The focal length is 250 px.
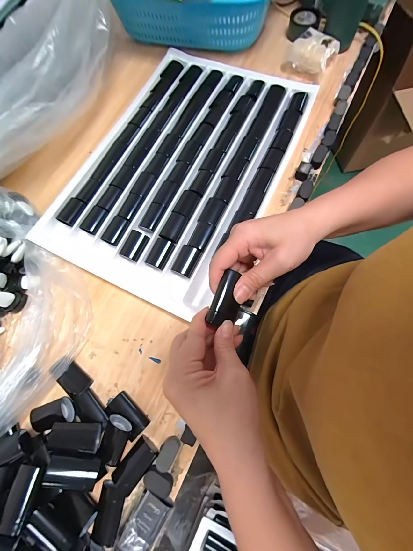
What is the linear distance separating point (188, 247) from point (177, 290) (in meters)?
0.07

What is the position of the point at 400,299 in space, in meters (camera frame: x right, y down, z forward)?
(0.139, 0.017, 0.180)

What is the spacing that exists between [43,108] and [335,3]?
1.952 ft

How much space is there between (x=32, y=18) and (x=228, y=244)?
482 mm

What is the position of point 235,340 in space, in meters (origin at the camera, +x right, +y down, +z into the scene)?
(0.030, 0.067, 0.263)

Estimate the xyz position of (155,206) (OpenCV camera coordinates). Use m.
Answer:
(-0.086, -0.117, 0.428)

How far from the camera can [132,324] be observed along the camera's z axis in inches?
15.43

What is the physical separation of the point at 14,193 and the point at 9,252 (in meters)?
0.11

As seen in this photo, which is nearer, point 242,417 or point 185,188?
point 242,417

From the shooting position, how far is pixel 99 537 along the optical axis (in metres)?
0.30

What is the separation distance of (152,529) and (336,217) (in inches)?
16.19

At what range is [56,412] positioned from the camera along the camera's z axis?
1.123 ft

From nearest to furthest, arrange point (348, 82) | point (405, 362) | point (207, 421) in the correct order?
point (405, 362)
point (207, 421)
point (348, 82)

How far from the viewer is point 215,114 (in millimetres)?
480

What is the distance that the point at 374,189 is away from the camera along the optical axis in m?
0.28

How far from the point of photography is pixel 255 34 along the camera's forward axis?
1.765ft

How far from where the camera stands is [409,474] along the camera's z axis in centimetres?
13.3

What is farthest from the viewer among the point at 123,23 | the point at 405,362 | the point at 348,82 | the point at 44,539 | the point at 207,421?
the point at 123,23

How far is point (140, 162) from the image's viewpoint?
461 millimetres

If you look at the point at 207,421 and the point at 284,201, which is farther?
the point at 284,201

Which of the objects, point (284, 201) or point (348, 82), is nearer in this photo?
point (284, 201)

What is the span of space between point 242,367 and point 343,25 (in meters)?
0.77

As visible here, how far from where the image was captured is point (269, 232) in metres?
0.24
